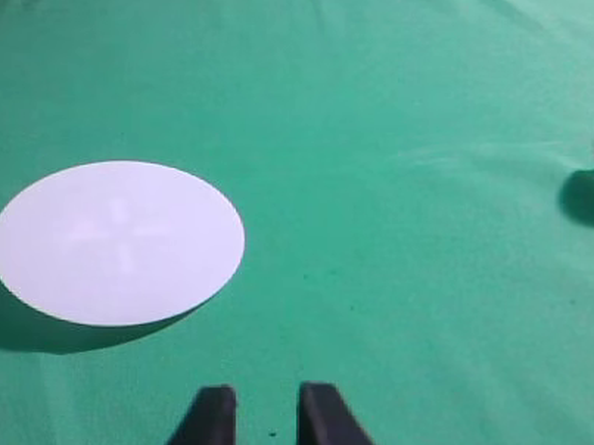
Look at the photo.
shallower of pixel (83, 159) and the flat white round plate @ (117, 243): the flat white round plate @ (117, 243)
distance camera to pixel (565, 47): 45.1 cm
pixel (165, 118) camera range: 40.5 cm
depth reading for pixel (292, 432): 24.7 cm
distance camera to pixel (12, 217): 31.9 cm
relative depth pixel (174, 291) wrt pixel (459, 429): 4.5 cm
